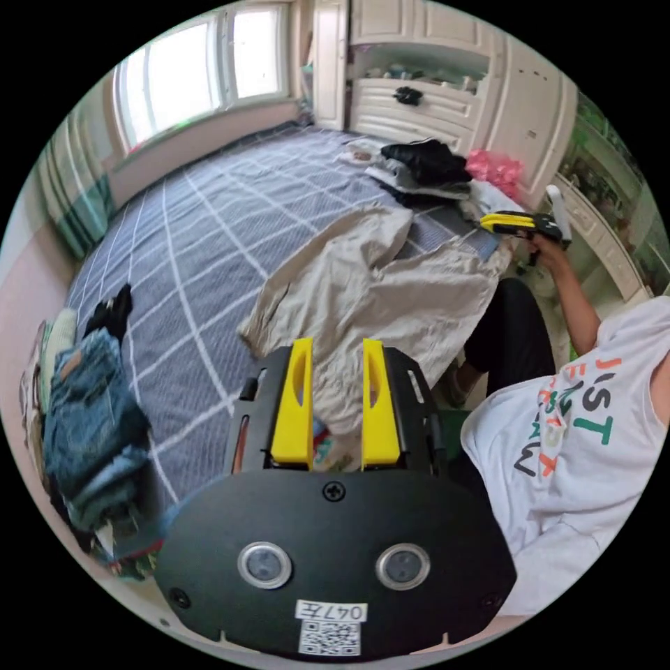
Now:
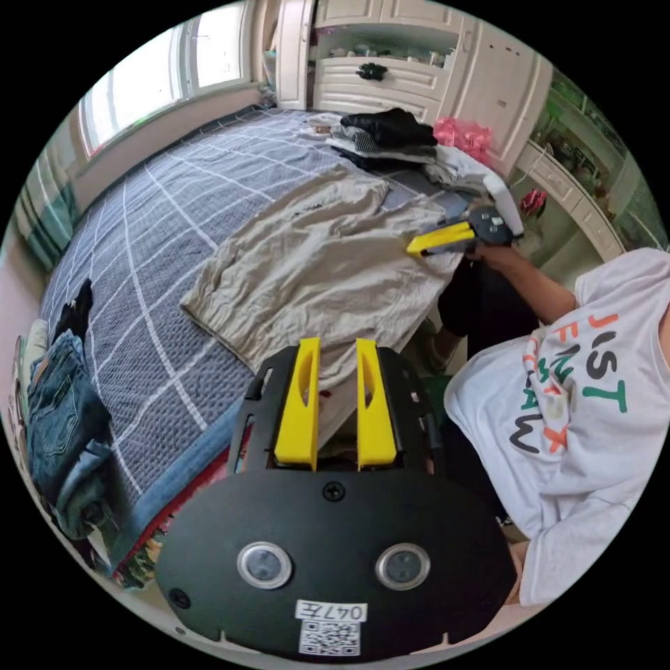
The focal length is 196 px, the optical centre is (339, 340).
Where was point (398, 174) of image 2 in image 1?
[433, 211]
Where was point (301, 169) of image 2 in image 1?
[344, 200]
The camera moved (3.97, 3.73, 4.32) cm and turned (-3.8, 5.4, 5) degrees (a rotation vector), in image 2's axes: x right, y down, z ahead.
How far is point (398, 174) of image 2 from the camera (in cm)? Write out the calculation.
Same point in image 1: (433, 211)
Lens distortion: too large to triangulate
Estimated depth ≈ 48.6 cm
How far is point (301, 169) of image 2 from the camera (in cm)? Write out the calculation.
Same point in image 1: (344, 200)
Lens distortion: too large to triangulate
Estimated depth ≈ 45.3 cm
